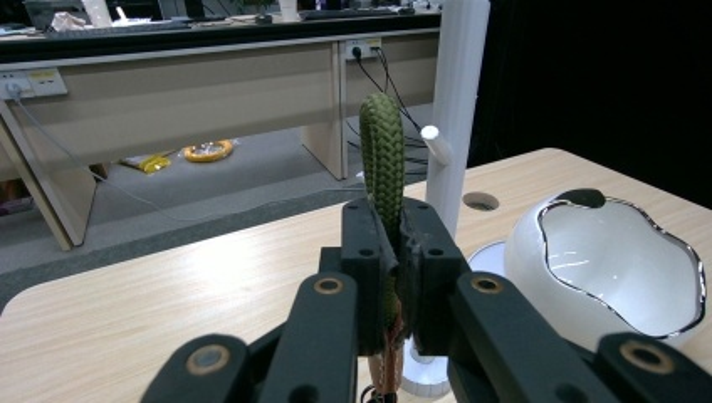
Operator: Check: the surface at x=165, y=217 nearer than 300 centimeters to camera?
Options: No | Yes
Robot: Yes
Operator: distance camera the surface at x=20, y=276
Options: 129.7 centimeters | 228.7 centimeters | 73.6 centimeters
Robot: 129.7 centimeters
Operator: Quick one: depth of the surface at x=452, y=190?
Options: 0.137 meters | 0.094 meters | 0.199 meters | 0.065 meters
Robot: 0.199 meters
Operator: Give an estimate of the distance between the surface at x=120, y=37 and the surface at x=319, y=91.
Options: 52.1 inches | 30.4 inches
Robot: 30.4 inches
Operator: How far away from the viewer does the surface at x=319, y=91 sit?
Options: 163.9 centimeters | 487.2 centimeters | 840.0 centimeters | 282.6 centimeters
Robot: 163.9 centimeters
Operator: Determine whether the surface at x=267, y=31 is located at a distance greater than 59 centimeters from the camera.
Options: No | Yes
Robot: Yes
